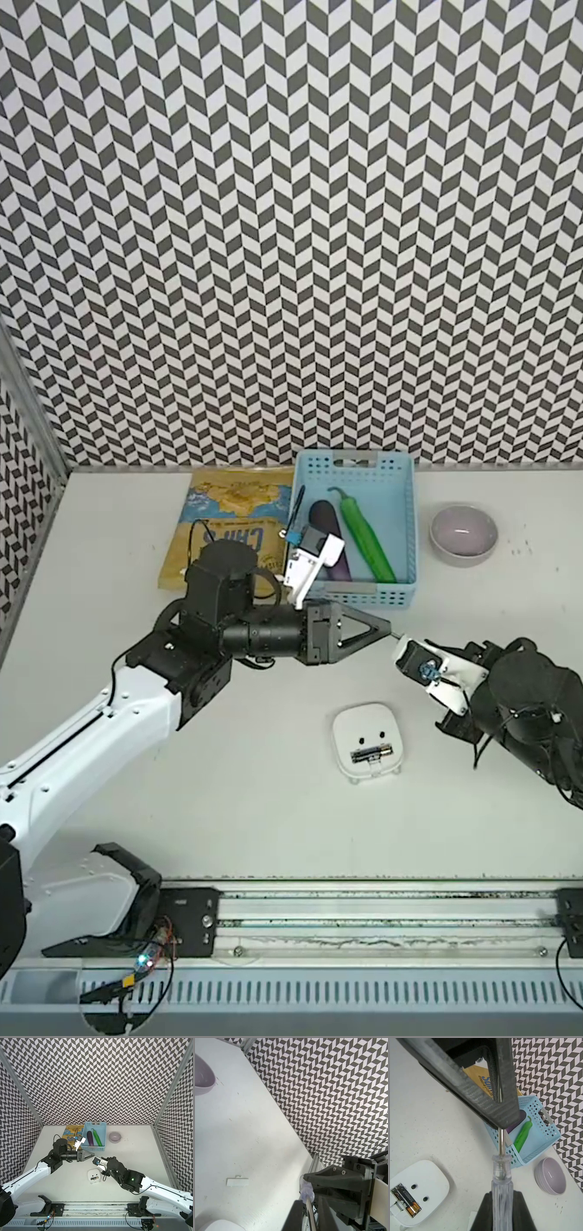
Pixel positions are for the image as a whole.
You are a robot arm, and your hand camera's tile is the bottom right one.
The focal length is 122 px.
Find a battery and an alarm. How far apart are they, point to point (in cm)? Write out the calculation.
Battery: pixel (405, 1198), depth ≈ 21.7 cm
Alarm: pixel (416, 1190), depth ≈ 23.0 cm
Gap across the image ≈ 1.4 cm
Depth gap = 23.0 − 21.7 = 1.3 cm
Straight-line distance = √(gap across the image² + depth gap²) = √(1.4² + 1.3²) = 1.9 cm
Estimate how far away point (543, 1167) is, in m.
0.438
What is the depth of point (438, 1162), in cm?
29.6
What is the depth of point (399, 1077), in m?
0.346
